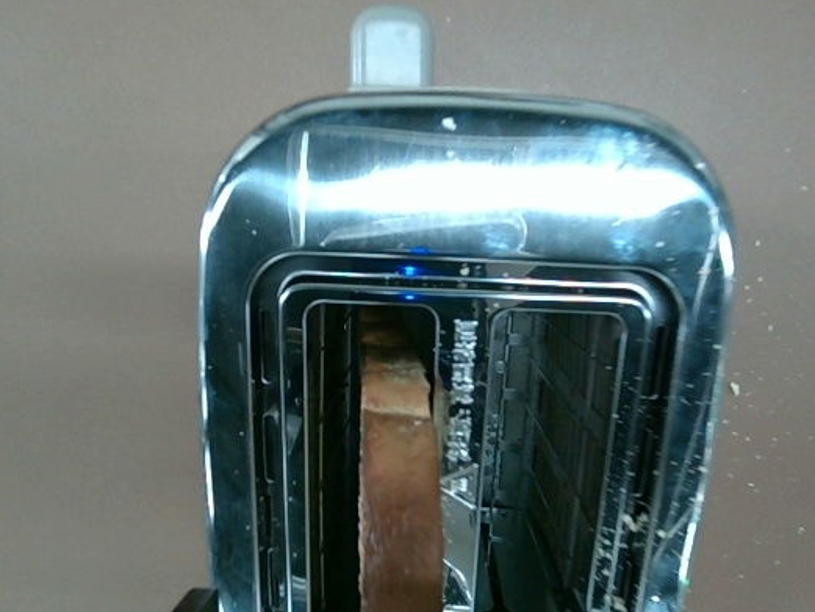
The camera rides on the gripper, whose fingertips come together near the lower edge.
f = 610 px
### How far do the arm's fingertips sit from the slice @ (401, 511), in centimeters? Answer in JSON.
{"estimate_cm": 4.5}

